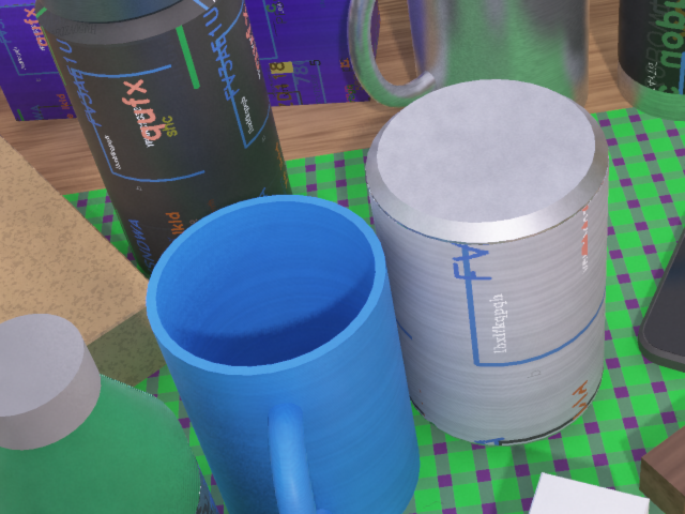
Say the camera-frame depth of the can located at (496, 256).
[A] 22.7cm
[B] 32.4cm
[B] 32.4cm
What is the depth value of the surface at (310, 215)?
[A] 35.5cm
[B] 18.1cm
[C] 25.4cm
[A] 35.5cm
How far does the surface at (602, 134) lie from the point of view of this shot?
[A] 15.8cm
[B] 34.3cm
[B] 34.3cm
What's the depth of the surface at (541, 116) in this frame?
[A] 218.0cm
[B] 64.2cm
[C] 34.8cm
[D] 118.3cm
[C] 34.8cm
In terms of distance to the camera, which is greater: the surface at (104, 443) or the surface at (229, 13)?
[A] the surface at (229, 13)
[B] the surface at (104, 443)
[A] the surface at (229, 13)
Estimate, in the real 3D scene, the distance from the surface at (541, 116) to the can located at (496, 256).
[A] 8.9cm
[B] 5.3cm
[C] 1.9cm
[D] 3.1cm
[B] 5.3cm
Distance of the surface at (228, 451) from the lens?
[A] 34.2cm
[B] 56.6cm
[A] 34.2cm
